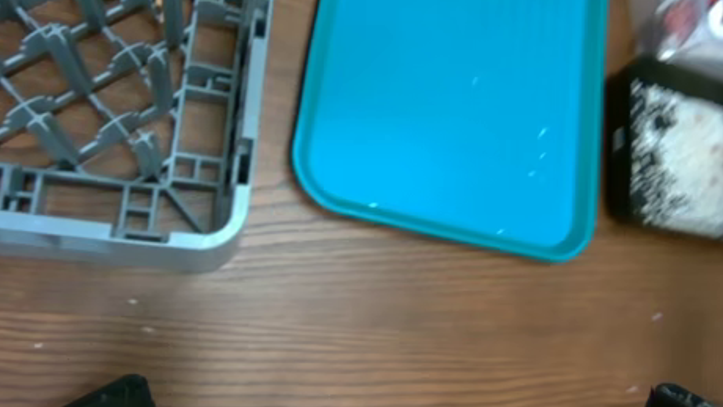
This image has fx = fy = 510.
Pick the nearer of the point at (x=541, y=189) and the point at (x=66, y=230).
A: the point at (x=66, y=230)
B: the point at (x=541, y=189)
A

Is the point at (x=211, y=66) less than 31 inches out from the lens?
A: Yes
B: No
A

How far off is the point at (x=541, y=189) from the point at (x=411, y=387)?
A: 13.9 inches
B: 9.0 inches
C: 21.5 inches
B

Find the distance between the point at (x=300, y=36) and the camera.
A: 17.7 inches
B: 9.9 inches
A

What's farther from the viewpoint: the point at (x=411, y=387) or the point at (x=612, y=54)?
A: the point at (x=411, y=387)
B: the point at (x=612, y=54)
B

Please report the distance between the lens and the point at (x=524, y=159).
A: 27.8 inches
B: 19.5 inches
B

